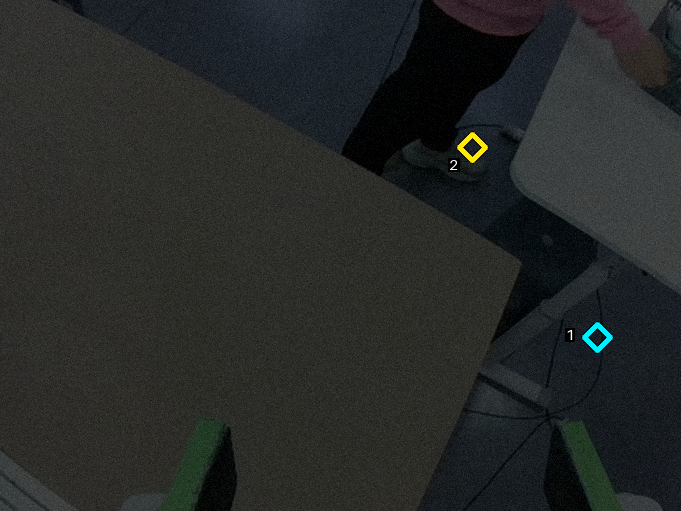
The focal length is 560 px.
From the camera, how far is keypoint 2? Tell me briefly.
Relative to the camera, keypoint 2 sits at a depth of 2.10 m.
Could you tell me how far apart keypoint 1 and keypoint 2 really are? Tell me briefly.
The actual distance between keypoint 1 and keypoint 2 is close to 0.85 m.
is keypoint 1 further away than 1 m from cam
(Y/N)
Y.
